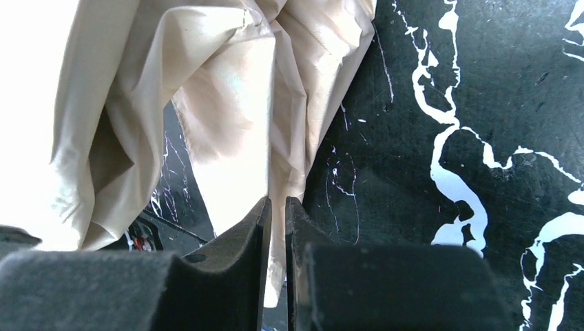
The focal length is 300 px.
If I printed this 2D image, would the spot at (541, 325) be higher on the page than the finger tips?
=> No.
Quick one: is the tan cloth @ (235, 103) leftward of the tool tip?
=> Yes
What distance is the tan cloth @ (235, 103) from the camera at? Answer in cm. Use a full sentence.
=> Relative to the camera, the tan cloth @ (235, 103) sits at a depth of 14.9 cm.
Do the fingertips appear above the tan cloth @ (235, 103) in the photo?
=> No.
